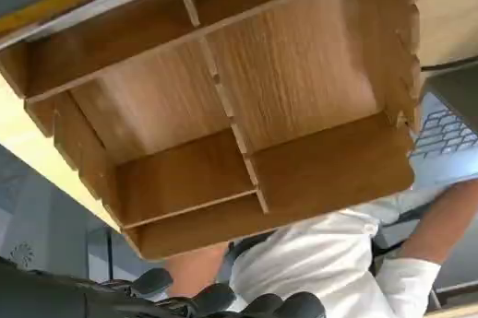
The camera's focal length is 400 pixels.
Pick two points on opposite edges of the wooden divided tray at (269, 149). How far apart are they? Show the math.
True size ~ 20.6 cm
Edges: (58, 149), (414, 56)
Size in pixels = sqrt((414 - 58)**2 + (149 - 56)**2) = 368 px
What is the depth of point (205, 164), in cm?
28.0
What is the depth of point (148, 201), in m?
0.283
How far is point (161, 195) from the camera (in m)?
0.281
